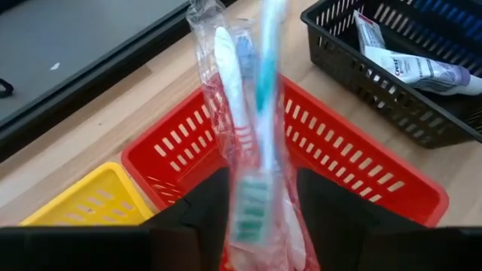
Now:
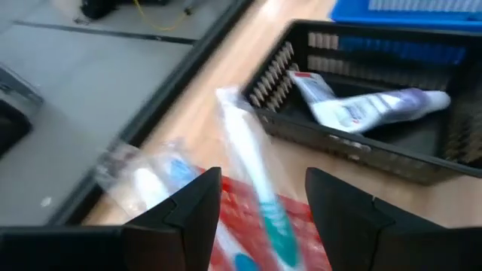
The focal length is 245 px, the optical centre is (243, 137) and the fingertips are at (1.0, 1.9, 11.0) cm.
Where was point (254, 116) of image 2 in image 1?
[307, 36]
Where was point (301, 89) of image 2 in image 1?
[359, 31]
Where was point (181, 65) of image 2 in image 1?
out of view
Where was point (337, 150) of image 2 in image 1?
[368, 93]
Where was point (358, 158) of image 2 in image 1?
[382, 106]
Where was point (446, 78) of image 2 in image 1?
out of view
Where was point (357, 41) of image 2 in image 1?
[435, 1]
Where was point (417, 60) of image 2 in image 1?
[479, 42]
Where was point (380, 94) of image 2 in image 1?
[430, 60]
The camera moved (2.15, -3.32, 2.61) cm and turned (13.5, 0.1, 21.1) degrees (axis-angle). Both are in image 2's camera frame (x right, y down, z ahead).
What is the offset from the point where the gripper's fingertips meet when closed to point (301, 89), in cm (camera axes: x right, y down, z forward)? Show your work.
Match in image 1: (359, 31)
Lens distortion: small, but the point shifts too little to triangulate reliably
Depth by eye ≈ 21.7 cm
Right of the camera = (x − centre x) × depth / focal length = (301 − 243) × 21.7 / 245 = 5.1 cm
Down from the camera = (y − centre y) × depth / focal length = (89 − 137) × 21.7 / 245 = -4.3 cm
Offset = (right, down, depth) − fingertips = (5.1, -4.3, 21.7) − (1.0, 1.9, 11.0) = (4.1, -6.2, 10.7) cm
Would the fingertips close on that exact spot? no
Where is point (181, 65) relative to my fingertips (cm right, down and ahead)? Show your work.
Match in image 1: out of view, so can't triangulate
Depth by eye ≈ 29.4 cm
Right of the camera ≈ -7.5 cm
Down from the camera ≈ -8.8 cm
Offset = (right, down, depth) − fingertips = (-7.5, -8.8, 29.4) − (1.0, 1.9, 11.0) = (-8.5, -10.7, 18.4) cm
Would the fingertips close on that exact spot? no
